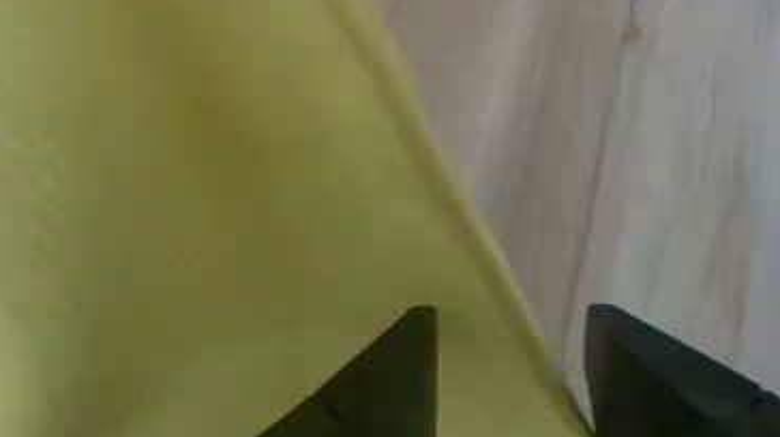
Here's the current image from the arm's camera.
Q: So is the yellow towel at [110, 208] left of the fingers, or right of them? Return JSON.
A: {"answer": "left"}
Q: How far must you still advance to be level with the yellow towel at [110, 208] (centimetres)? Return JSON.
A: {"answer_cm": 4}
